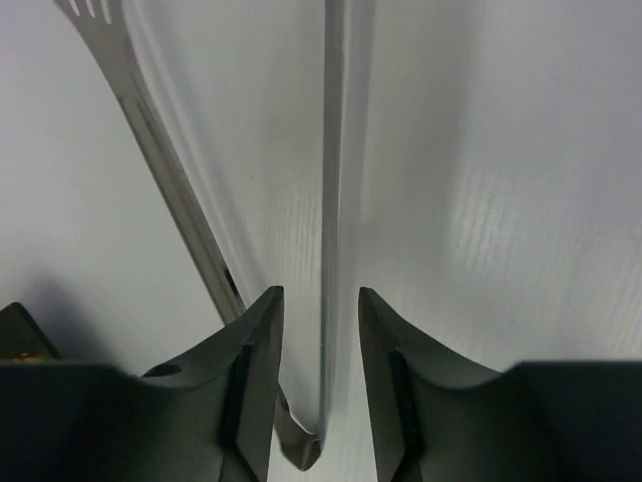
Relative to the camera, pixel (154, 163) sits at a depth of 192 mm.
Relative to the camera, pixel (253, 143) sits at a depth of 178 mm.
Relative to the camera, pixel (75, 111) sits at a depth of 196 mm.
